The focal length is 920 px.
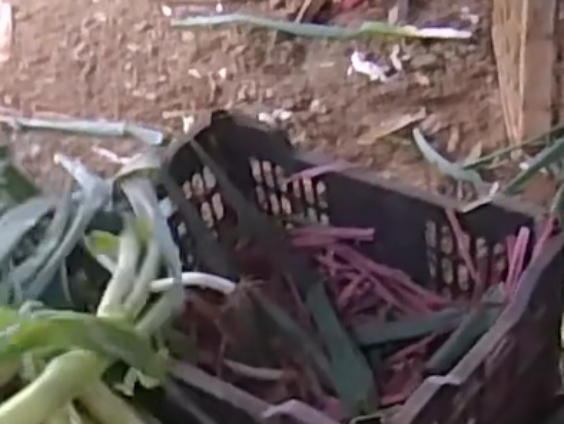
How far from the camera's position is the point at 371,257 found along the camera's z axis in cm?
106.6

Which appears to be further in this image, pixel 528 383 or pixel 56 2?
pixel 56 2

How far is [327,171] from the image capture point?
41.52 inches

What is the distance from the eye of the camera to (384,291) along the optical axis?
1.075 metres

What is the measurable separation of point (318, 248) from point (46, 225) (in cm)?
32.5

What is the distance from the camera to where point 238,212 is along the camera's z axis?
112.7 cm

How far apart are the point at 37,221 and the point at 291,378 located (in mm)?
322

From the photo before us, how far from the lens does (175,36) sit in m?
1.945

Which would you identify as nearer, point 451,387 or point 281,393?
point 451,387

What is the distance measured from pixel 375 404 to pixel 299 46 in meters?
1.016

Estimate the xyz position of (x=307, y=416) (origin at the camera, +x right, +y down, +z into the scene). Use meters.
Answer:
(0.020, 0.162, 0.746)

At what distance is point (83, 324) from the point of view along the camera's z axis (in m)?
0.647

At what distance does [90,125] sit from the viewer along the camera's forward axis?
168.8cm

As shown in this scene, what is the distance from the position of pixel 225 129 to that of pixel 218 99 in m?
0.635

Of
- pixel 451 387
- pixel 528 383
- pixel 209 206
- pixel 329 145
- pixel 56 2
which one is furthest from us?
pixel 56 2

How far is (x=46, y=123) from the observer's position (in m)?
1.724

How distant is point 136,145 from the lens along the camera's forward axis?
5.208 feet

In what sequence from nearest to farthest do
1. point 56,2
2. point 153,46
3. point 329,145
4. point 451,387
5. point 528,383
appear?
point 451,387, point 528,383, point 329,145, point 153,46, point 56,2

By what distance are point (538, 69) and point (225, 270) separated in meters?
0.606

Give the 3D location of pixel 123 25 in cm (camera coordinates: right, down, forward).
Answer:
(-35.7, -42.3, 205.9)

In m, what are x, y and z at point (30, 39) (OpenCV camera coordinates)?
(-0.567, -0.391, 2.067)

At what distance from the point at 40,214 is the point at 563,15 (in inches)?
30.96

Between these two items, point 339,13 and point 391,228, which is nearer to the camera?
point 391,228
